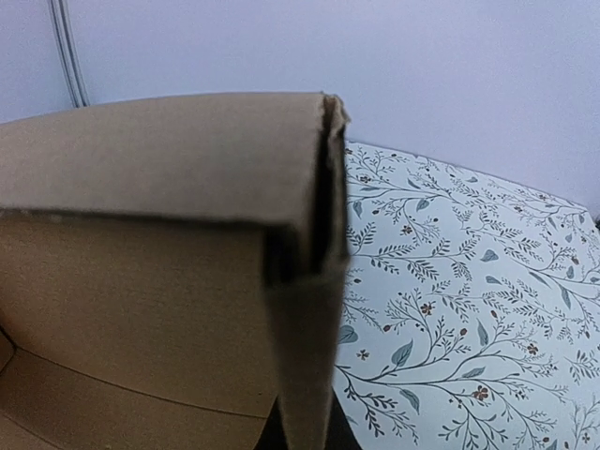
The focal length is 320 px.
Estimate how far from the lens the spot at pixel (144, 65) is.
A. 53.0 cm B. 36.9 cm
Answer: A. 53.0 cm
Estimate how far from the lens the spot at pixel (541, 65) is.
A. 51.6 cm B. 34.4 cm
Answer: B. 34.4 cm
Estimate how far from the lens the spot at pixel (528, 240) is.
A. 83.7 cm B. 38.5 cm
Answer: B. 38.5 cm
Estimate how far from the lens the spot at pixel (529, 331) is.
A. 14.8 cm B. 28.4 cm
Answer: B. 28.4 cm
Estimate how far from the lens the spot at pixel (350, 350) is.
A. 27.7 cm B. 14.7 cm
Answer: A. 27.7 cm
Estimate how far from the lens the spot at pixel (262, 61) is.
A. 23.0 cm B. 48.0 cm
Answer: B. 48.0 cm
